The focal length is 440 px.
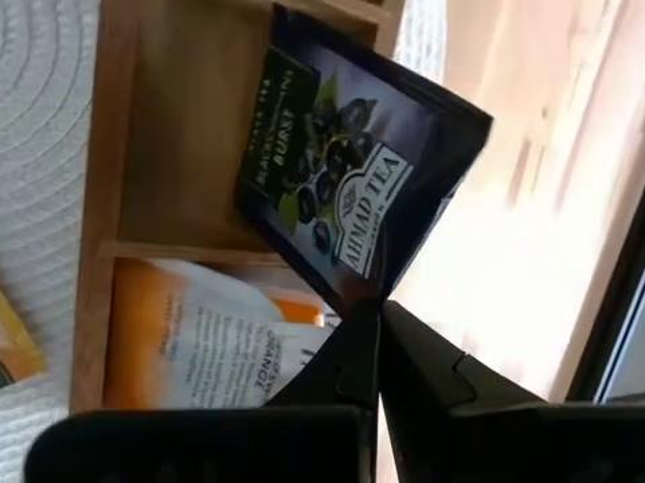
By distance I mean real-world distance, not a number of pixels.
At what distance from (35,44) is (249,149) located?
70mm

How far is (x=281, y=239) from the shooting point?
0.13 meters

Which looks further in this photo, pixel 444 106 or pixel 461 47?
pixel 461 47

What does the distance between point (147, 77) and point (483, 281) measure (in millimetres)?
207

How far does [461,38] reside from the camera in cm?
20.2

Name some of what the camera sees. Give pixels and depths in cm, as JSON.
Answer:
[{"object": "dark sachet", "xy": [354, 175], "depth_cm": 10.7}, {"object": "orange sachet", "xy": [204, 341], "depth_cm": 12.4}]

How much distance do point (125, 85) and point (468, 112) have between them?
0.08 meters

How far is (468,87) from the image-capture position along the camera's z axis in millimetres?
212

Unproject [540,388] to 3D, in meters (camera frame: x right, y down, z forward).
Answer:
(0.166, 0.112, 0.323)

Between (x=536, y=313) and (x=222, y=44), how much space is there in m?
0.26

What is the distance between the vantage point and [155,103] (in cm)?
14.7

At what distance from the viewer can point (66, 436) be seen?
1.41 inches

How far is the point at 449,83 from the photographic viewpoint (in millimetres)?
207

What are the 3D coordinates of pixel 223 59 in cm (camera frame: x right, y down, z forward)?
(-3.4, -6.2, 15.1)

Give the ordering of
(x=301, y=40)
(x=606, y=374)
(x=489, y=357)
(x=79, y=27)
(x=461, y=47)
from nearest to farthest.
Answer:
(x=301, y=40) < (x=79, y=27) < (x=461, y=47) < (x=489, y=357) < (x=606, y=374)

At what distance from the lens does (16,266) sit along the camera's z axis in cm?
14.9

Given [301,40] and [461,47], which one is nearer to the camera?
[301,40]

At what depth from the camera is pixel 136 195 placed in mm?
144
